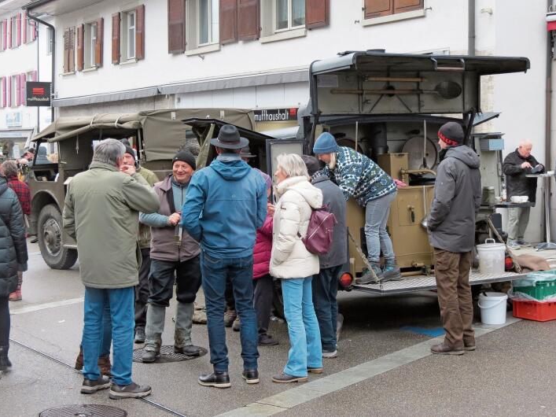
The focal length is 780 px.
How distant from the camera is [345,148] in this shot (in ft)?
24.2

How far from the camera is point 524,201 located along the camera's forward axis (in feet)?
41.7

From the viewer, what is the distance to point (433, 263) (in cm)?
787

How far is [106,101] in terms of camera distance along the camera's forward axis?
2473 centimetres

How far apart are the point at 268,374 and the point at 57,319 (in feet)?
10.5

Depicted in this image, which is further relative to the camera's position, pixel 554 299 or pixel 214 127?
pixel 214 127

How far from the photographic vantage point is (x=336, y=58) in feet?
23.9

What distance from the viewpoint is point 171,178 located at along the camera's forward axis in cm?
698

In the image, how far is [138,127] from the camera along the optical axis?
11.2 m

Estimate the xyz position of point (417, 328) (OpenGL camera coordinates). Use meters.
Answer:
(1.38, -1.18, -7.70)

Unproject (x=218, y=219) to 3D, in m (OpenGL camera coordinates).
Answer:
(-0.44, -0.08, -5.83)

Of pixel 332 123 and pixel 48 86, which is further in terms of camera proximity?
pixel 48 86

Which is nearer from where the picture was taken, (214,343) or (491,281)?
(214,343)

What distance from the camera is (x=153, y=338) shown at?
22.2ft

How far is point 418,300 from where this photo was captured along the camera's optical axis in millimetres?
9015

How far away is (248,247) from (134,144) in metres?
6.32

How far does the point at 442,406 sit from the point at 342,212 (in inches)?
75.4

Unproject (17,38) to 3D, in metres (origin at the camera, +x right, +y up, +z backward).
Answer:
(-11.95, 7.78, -36.16)

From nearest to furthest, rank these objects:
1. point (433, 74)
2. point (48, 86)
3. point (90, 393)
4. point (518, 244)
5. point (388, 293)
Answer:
1. point (90, 393)
2. point (388, 293)
3. point (433, 74)
4. point (518, 244)
5. point (48, 86)

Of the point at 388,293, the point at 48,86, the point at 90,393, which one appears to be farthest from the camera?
the point at 48,86

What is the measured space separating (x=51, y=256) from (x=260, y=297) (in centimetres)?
610

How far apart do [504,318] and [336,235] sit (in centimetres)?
227

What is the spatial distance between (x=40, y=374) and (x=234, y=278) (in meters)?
1.86
